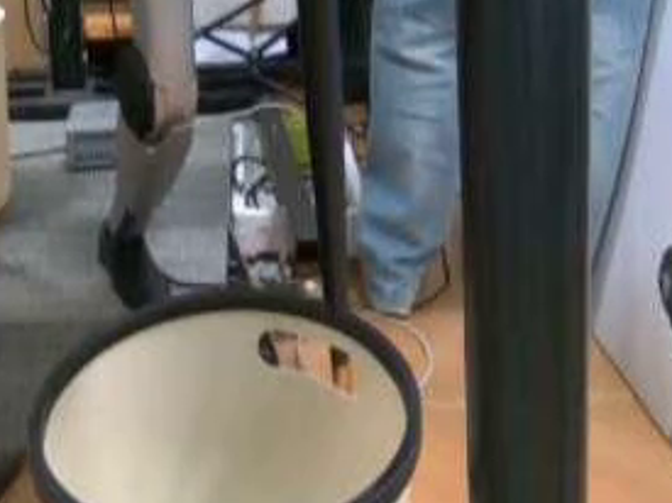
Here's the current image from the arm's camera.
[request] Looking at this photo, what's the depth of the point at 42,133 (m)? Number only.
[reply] 1.68
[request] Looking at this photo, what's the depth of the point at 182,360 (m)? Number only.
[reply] 0.54
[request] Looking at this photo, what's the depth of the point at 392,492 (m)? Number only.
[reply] 0.39
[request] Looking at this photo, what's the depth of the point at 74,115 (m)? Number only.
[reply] 1.57
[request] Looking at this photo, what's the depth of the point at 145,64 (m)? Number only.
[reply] 0.96
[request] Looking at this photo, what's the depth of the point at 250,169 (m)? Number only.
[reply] 1.62
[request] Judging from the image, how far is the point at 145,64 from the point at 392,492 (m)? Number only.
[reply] 0.67
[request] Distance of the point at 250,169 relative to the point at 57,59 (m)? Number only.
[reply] 0.54
